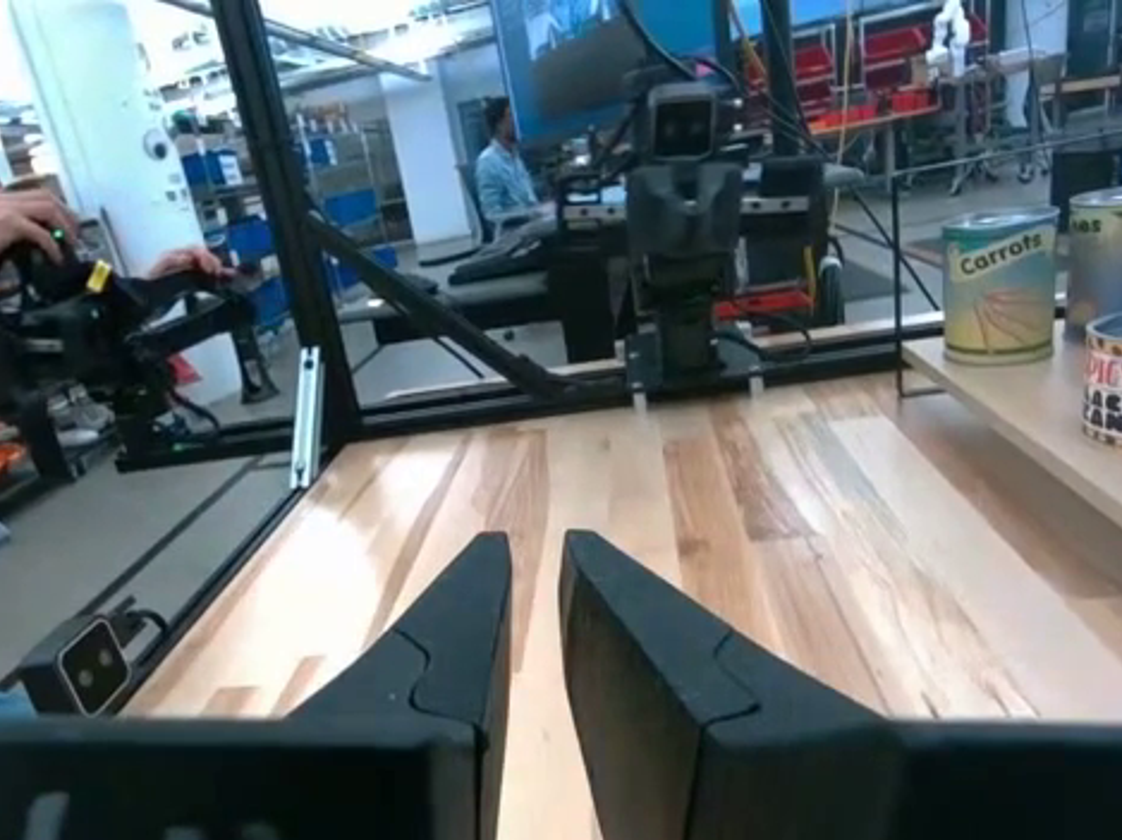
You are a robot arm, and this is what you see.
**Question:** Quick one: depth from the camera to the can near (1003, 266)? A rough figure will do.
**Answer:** 20 inches.

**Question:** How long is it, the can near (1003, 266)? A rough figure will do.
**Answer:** 4 inches.

